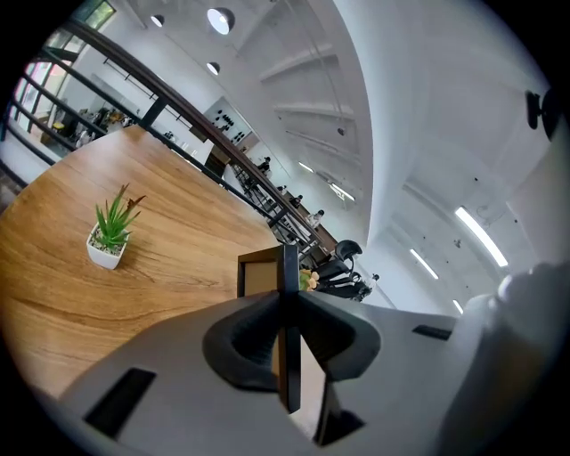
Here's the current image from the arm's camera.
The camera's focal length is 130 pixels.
Camera-wise, the spot at pixel 164,173 or the spot at pixel 382,247, which is closer? the spot at pixel 164,173
Work out which of the spot at pixel 387,236 and the spot at pixel 321,131 is closer to the camera. the spot at pixel 321,131
Farther one, the spot at pixel 342,231 or the spot at pixel 395,223? the spot at pixel 342,231
Between the spot at pixel 399,195 and the spot at pixel 164,173, what's the distance? (Unit: metres) Round it. roughly 4.4 m
